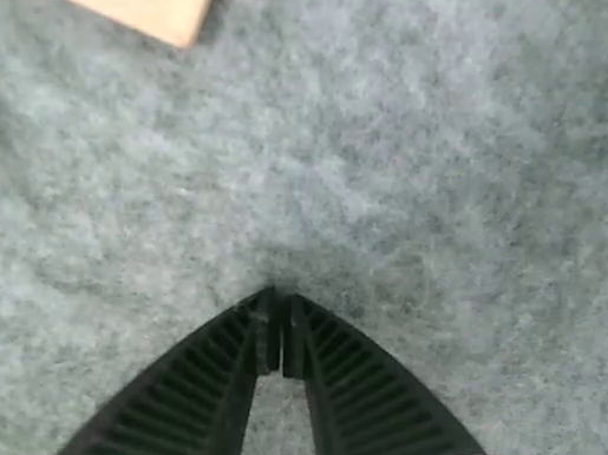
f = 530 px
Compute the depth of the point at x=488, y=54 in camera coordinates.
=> 10.5 cm
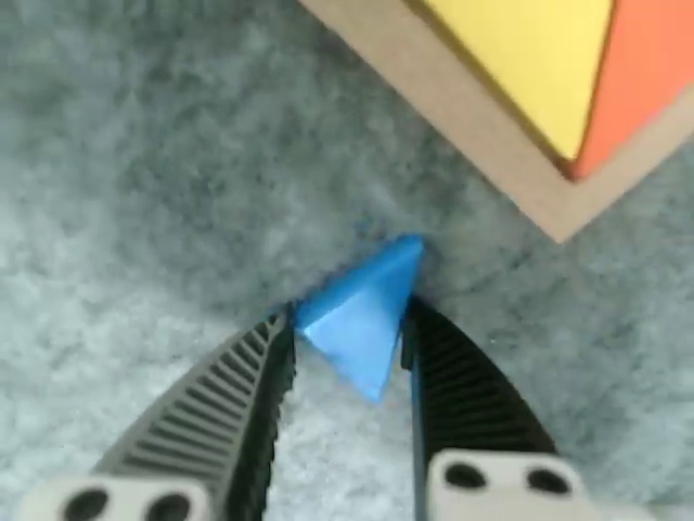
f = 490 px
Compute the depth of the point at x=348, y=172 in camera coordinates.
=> 9.7 cm
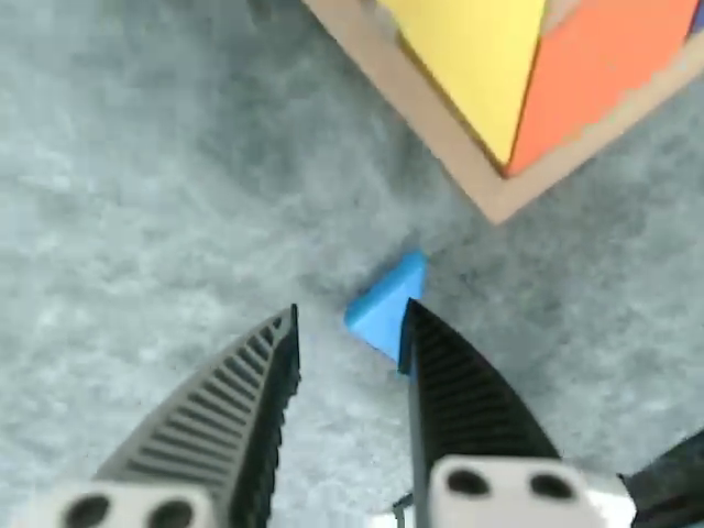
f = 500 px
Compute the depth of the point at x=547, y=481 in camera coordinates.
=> 7.4 cm
